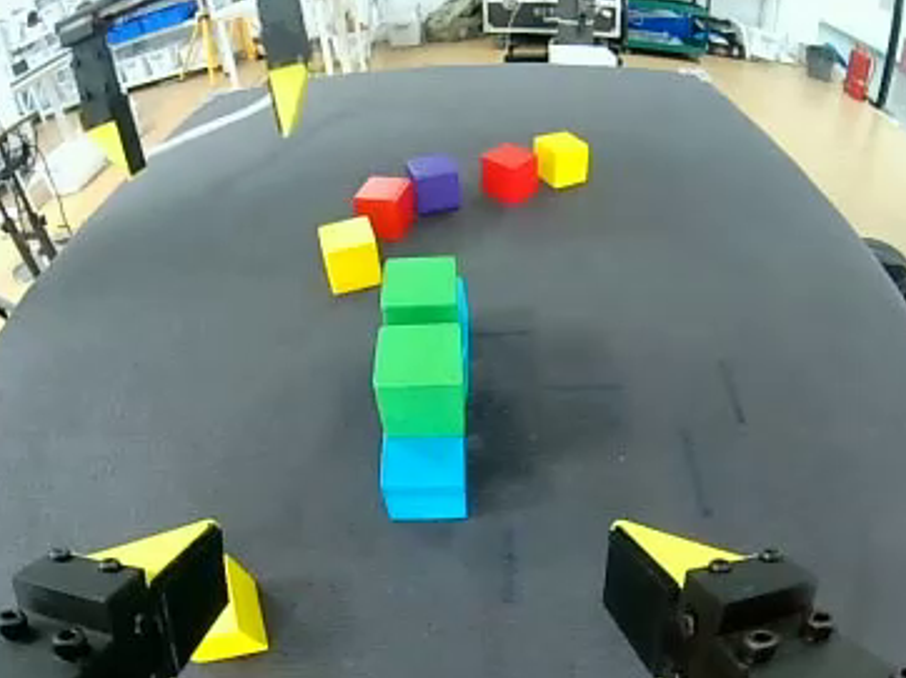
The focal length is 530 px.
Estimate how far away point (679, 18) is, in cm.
303.5
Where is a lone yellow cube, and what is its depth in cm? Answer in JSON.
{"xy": [236, 626], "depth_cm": 14.5}
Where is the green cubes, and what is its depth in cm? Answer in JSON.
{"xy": [421, 376], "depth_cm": 17.6}
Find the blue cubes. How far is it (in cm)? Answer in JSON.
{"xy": [424, 476], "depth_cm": 18.4}
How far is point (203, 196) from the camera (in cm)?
41.6
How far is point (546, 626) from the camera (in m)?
0.17
